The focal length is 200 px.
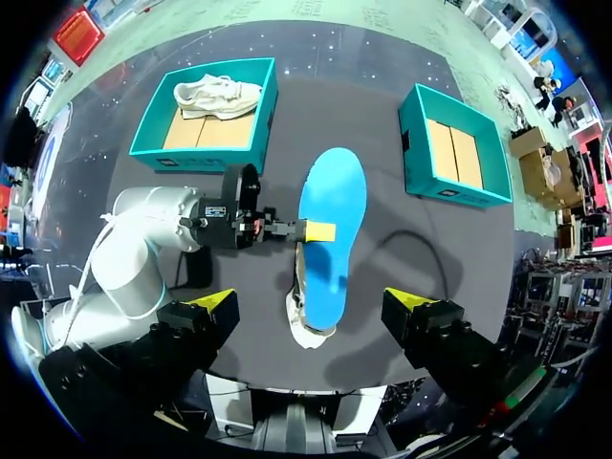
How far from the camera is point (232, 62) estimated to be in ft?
1.331

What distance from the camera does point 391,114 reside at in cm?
55.1

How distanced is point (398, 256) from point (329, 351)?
1.050ft

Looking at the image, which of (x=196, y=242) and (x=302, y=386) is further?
(x=302, y=386)

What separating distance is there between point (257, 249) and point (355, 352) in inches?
15.48

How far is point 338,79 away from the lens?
55.8 centimetres

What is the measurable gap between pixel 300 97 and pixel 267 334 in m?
0.689

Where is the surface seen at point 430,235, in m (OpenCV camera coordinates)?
(0.351, 0.046, 0.515)

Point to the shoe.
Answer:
[309, 329]

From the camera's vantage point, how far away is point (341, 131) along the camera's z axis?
0.536 metres

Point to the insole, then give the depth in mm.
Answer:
[335,191], 264 mm

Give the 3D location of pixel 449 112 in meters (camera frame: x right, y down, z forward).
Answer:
(0.462, -0.356, 0.481)

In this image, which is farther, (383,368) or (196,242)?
(383,368)

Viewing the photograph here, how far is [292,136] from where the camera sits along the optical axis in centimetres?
52.7

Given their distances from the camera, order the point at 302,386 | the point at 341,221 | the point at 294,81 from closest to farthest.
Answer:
the point at 341,221 < the point at 302,386 < the point at 294,81

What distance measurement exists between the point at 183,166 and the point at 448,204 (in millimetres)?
791

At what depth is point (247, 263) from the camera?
48.5cm

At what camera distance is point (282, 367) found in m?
0.453

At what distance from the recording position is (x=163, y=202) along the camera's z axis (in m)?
0.231
